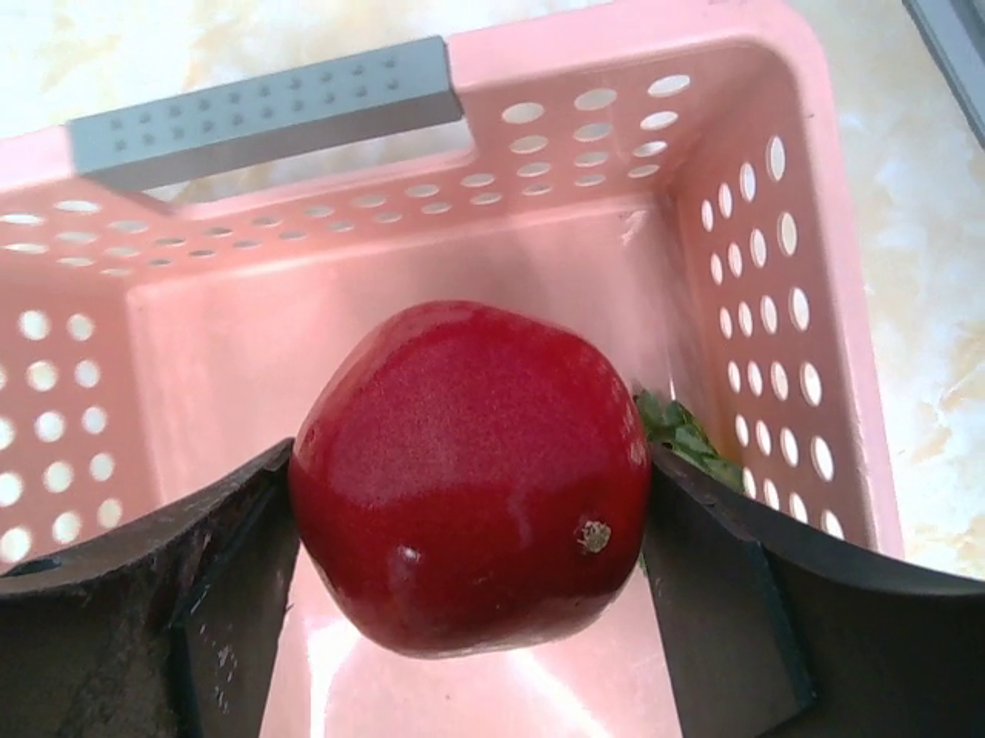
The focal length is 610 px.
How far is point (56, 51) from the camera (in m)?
0.213
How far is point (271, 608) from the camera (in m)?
0.121
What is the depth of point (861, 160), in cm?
18.2
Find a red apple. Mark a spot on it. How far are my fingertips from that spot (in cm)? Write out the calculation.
Where the fingertips would meet: pixel (477, 456), depth ≈ 14.9 cm
Red apple: pixel (470, 462), depth ≈ 10.0 cm
Ahead = object depth − fingertip depth = 10.0 − 14.9 = -4.9 cm
Right of the fingertips ≈ 0.0 cm
Down from the fingertips ≈ -0.6 cm
Distance = √(ahead² + right² + down²) = √((-4.9)² + 0.0² + (-0.6)²) = 4.9 cm
